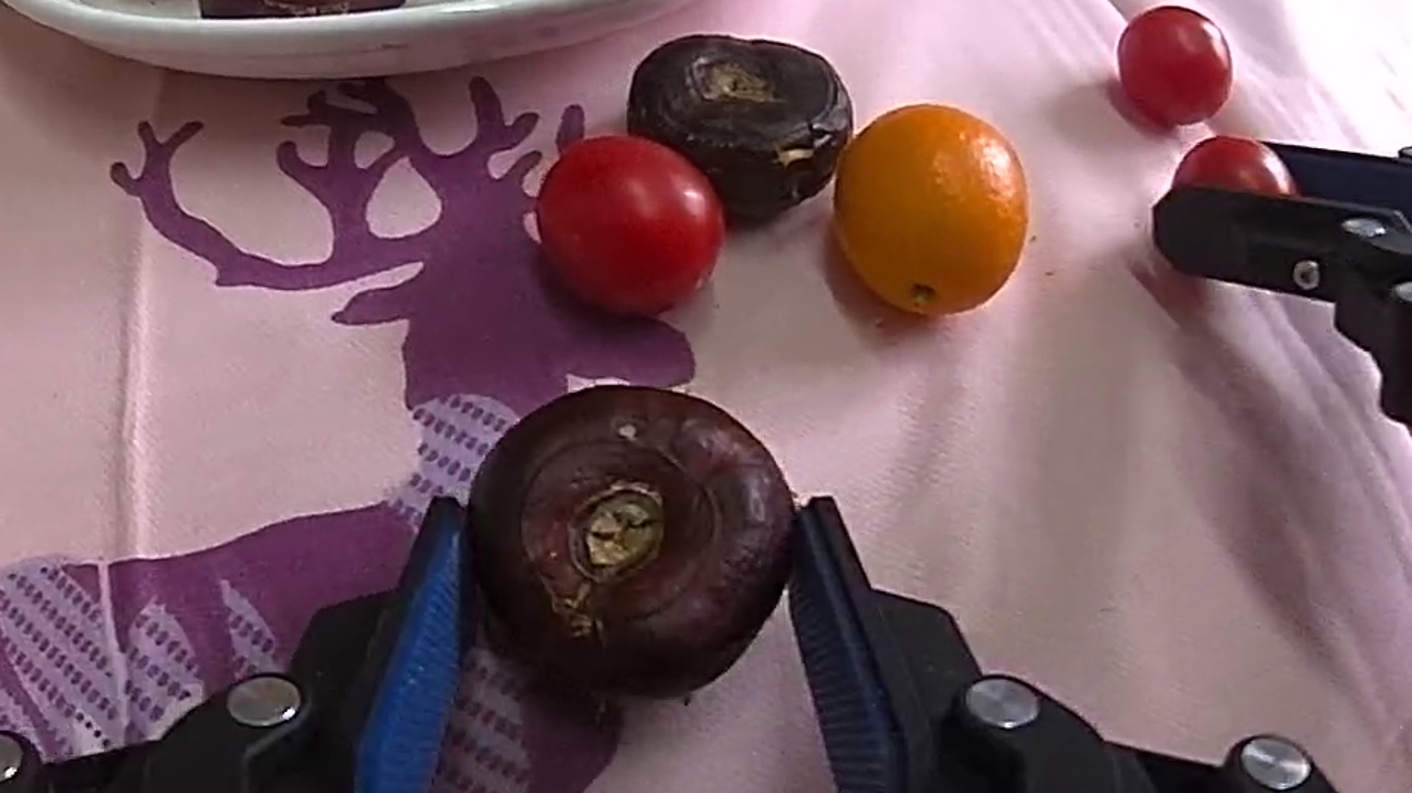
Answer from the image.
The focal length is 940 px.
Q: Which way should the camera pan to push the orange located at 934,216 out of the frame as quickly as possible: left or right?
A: left
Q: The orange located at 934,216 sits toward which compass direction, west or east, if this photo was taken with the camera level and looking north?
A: east
